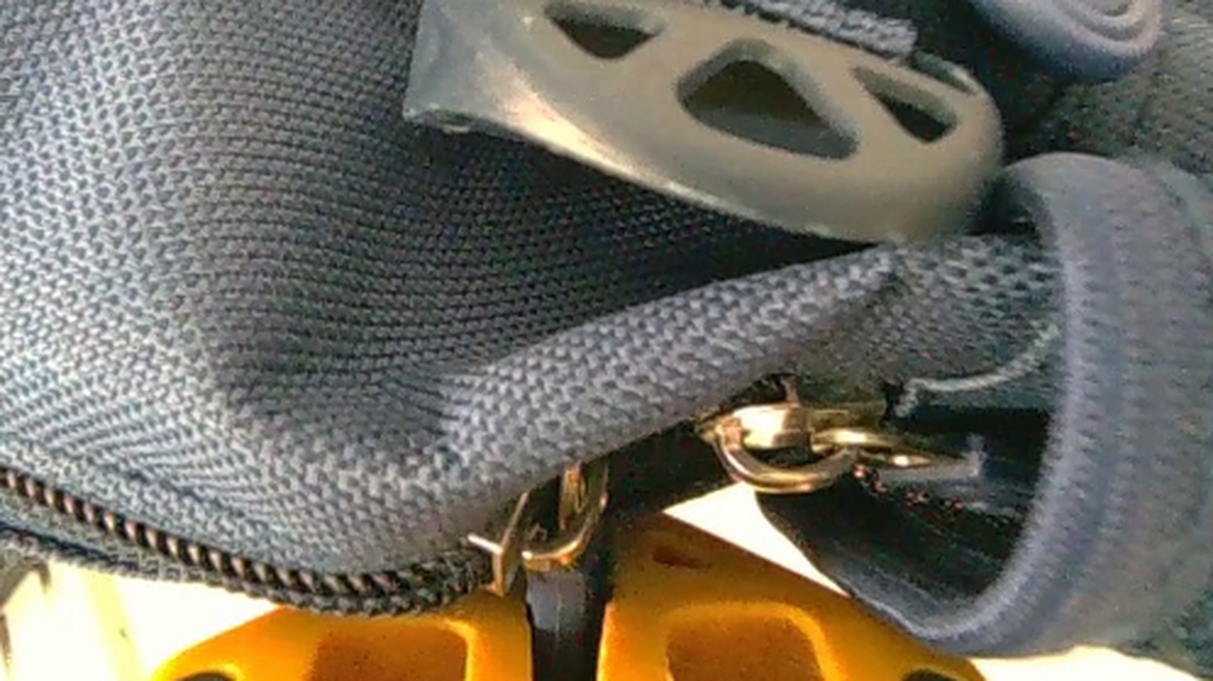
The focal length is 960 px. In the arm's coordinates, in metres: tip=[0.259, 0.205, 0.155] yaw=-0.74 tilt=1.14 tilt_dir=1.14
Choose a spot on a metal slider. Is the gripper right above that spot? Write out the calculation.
Metal slider: at (545, 523)
Going straight down, the gripper lands at: (580, 579)
Gap right in the image ≈ 0.012 m (measured parallel to the ground, though from here the point appears left of the landing spot)
Gap up in the image ≈ -0.001 m
Image right, in the arm's axes = (cos(yaw), sin(yaw)) = (cos(-0.74), sin(-0.74)) = (0.738, -0.674)
Image up, in the arm's axes = (-sin(yaw), cos(yaw)) = (0.674, 0.738)
Move = gap right × image right + gap up × image up = 0.012 × (0.738, -0.674) + (-0.001) × (0.674, 0.738) = (0.008, -0.009) m
Goal = tip + move = (0.259, 0.205) + (0.008, -0.009) = (0.267, 0.196) m
Distance to move = √(0.008² + (-0.009)²) = 0.012 m
Lined up (within 0.02 m)? 0.012 < 0.02, so yes
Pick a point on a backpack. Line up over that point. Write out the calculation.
Backpack: at (152, 123)
Going straight down, the gripper lands at: (580, 579)
Gap right in the image ≈ 0.008 m (measured parallel to the ground, though from here the point appears left of the landing spot)
Gap up in the image ≈ 0.014 m
Image right, in the arm's axes = (cos(yaw), sin(yaw)) = (cos(-0.74), sin(-0.74)) = (0.738, -0.674)
Image up, in the arm's axes = (-sin(yaw), cos(yaw)) = (0.674, 0.738)
Move = gap right × image right + gap up × image up = 0.008 × (0.738, -0.674) + 0.014 × (0.674, 0.738) = (0.015, 0.005) m
Goal = tip + move = (0.259, 0.205) + (0.015, 0.005) = (0.274, 0.210) m
Distance to move = √(0.015² + 0.005²) = 0.016 m
Lined up to begin with (within 0.02 m)? 0.016 < 0.02, so yes
